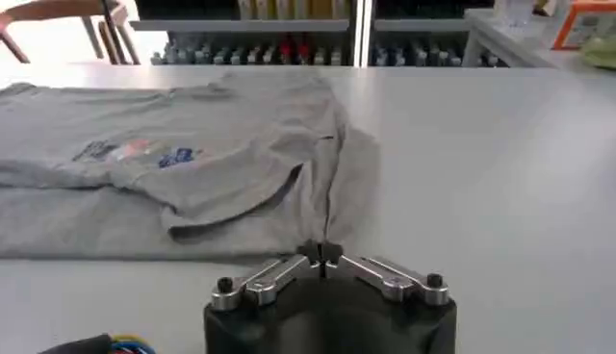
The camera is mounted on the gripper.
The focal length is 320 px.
the surface at x=157, y=258 depth value (inches) ... 10.0
the surface at x=461, y=216 depth estimate (inches) ... 11.1
depth order the surface at x=529, y=294 vs the surface at x=269, y=162 - farther ... surface at x=269, y=162
the surface at x=171, y=242 or the surface at x=489, y=87 in front ... surface at x=171, y=242
the surface at x=138, y=225 depth estimate (inches) ... 10.8
